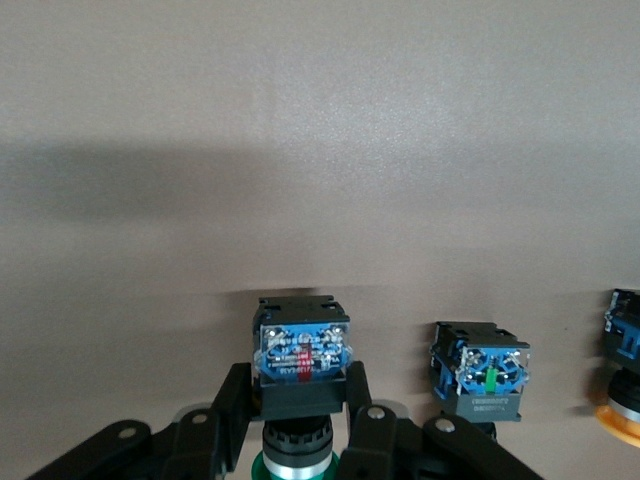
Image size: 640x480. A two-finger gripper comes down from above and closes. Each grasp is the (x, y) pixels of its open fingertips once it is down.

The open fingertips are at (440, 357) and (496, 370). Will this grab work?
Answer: No

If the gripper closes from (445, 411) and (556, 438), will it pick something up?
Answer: No

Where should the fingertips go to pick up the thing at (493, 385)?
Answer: [[396, 369], [533, 343]]

